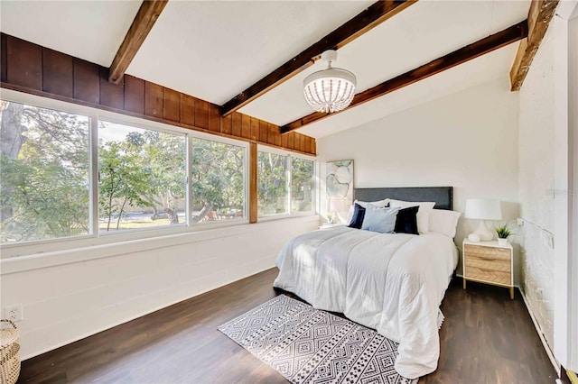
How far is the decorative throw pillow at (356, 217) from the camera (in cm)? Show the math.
Edge pixels: (360, 204), (353, 228)
Actual size ≈ 36.6 cm
Apparent size = √((360 − 353)² + (228 − 204)²) = 25 px
Focal length ≈ 240 px
Depth = focal length × actual size ÷ apparent size = 240 × 36.6 ÷ 25 = 351.4 cm
